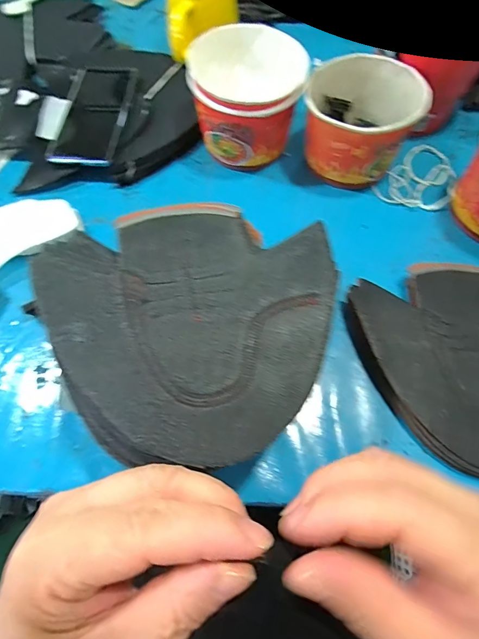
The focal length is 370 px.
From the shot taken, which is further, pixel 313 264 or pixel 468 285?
pixel 468 285

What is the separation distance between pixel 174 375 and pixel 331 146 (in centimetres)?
29.6

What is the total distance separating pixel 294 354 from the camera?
0.23 meters

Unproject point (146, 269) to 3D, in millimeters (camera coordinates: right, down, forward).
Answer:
(-62, -34, 248)

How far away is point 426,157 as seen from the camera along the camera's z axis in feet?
1.43

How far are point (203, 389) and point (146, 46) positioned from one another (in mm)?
573

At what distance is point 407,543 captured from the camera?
0.399 feet

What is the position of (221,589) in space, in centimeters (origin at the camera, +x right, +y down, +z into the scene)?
(-0.6, 9.0, 12.4)

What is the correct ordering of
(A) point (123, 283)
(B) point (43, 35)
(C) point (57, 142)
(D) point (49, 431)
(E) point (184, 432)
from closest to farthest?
1. (E) point (184, 432)
2. (A) point (123, 283)
3. (D) point (49, 431)
4. (C) point (57, 142)
5. (B) point (43, 35)

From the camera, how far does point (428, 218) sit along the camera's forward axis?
0.40m

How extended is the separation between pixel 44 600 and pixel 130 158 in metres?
0.40

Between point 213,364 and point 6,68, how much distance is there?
0.53 m

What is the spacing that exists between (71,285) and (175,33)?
403 millimetres

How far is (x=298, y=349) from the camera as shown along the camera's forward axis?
0.23 m

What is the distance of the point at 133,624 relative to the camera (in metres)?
0.12

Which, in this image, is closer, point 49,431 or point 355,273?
point 49,431

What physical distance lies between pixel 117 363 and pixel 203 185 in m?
0.29

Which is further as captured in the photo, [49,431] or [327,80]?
[327,80]

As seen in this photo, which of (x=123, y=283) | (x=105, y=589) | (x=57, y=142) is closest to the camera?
(x=105, y=589)

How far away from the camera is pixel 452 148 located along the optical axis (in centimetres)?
45.7

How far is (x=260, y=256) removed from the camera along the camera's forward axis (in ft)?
0.85

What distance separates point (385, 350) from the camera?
1.016 ft

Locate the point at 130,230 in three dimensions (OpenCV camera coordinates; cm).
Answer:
(-7.8, -6.3, 26.4)
